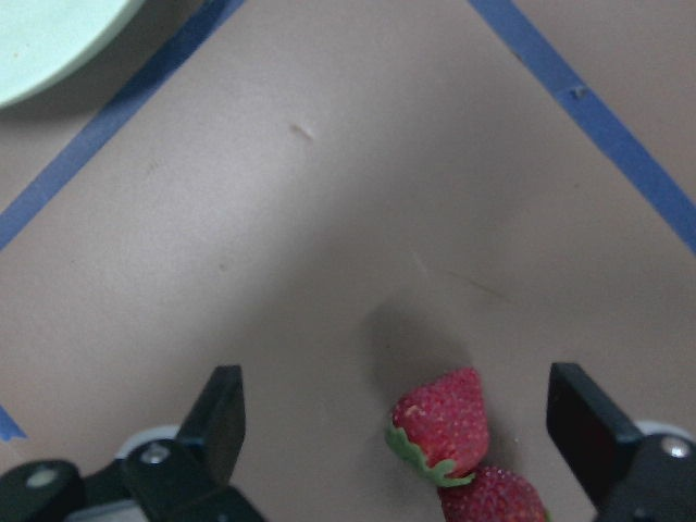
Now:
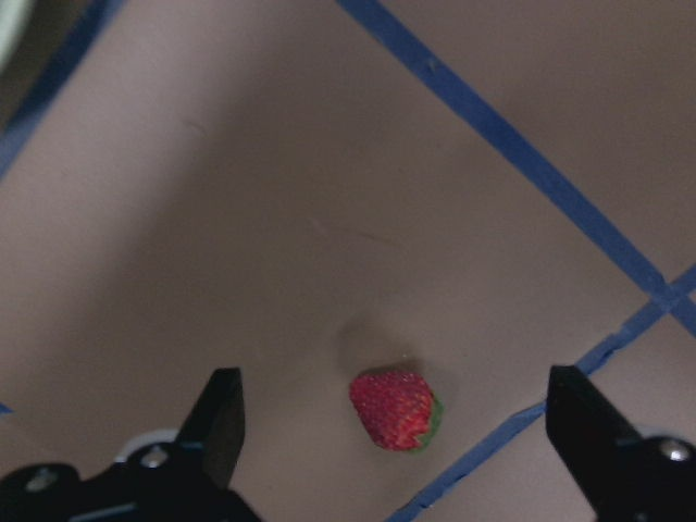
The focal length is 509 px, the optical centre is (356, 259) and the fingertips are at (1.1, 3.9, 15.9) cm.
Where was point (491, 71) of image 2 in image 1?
[646, 106]
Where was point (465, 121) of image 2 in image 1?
[611, 160]
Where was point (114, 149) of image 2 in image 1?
[210, 146]
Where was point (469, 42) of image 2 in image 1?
[623, 73]
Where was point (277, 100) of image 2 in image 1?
[398, 111]
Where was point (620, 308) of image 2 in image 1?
out of view
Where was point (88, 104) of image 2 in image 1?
[193, 95]
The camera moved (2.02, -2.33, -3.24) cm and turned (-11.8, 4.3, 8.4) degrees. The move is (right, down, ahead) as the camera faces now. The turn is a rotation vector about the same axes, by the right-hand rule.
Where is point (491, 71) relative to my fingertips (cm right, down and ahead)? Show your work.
In image 1: (646, 106)
Lens distortion: small
With the camera's turn undone = (646, 106) rotated by (11.8, -4.3, -8.4) degrees = (588, -51)
Disparity in y = -51 − 71 = -122 px
Pixels from centre = -51 − 259 = -310 px
Depth = (focal length × move down − pixels from centre × move ahead) / disparity = (509 × (-2.33) − (-310) × (-3.24)) / (-122) = (-1185.97 − 1004.4) / (-122) = -2190.37 / (-122) = 18.0 cm
Right of the camera = (x − centre x) × depth / focal length = (491 − 356) × 18.0 / 509 = 4.8 cm
Down from the camera = (y − centre y) × depth / focal length = (71 − 259) × 18.0 / 509 = -6.6 cm
From the fingertips = (right, down, depth) − fingertips = (4.8, -6.6, 18.0) − (1.1, 3.9, 15.9) = (3.7, -10.5, 2.1) cm
Between the fingers? no
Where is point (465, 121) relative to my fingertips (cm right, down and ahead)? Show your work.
In image 1: (611, 160)
Lens distortion: small
With the camera's turn undone = (611, 160) rotated by (11.8, -4.3, -8.4) degrees = (556, 15)
Disparity in y = 15 − 121 = -106 px
Pixels from centre = 15 − 259 = -244 px
Depth = (focal length × move down − pixels from centre × move ahead) / disparity = (509 × (-2.33) − (-244) × (-3.24)) / (-106) = (-1185.97 − 790.56) / (-106) = -1976.53 / (-106) = 18.6 cm
Right of the camera = (x − centre x) × depth / focal length = (465 − 356) × 18.6 / 509 = 4.0 cm
Down from the camera = (y − centre y) × depth / focal length = (121 − 259) × 18.6 / 509 = -5.0 cm
From the fingertips = (right, down, depth) − fingertips = (4.0, -5.0, 18.6) − (1.1, 3.9, 15.9) = (2.9, -8.9, 2.7) cm
Between the fingers? no
